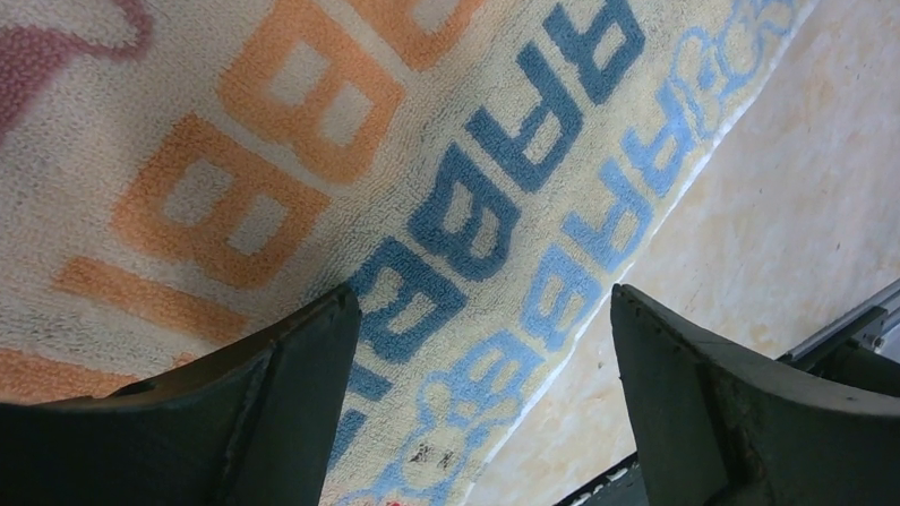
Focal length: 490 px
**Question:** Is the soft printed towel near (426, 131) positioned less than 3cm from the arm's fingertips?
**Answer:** No.

